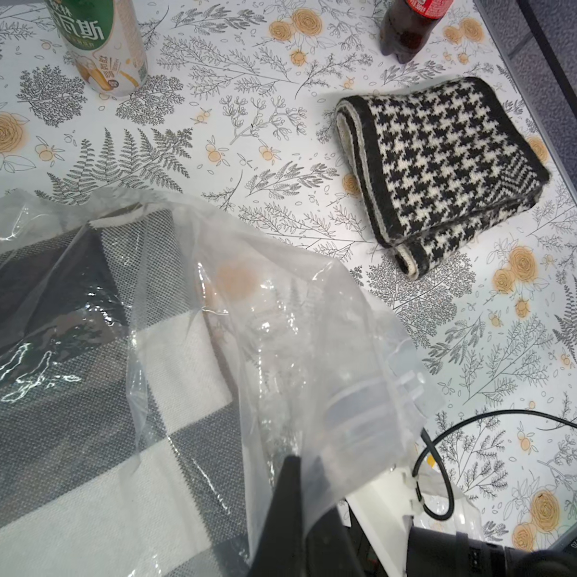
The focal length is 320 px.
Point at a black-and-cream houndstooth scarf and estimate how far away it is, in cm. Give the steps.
Pixel: (447, 169)
Edges: (393, 94), (478, 231)
Span in pixels = sqrt((478 - 393)^2 + (231 - 94)^2) = 161 px
Real span: about 17.4 cm
Distance from the camera = focal length * real span / span in pixels = 320 * 17.4 / 161 = 34.6 cm
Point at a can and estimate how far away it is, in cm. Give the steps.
Pixel: (98, 25)
Edges: (70, 54), (137, 25)
Span in pixels = sqrt((137 - 70)^2 + (54 - 25)^2) = 73 px
Real span: about 6.3 cm
Distance from the camera = focal length * real span / span in pixels = 320 * 6.3 / 73 = 27.6 cm
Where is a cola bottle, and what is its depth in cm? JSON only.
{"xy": [409, 20], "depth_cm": 38.3}
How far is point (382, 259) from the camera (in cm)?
36.9
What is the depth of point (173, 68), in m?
0.35
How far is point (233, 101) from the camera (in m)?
0.36
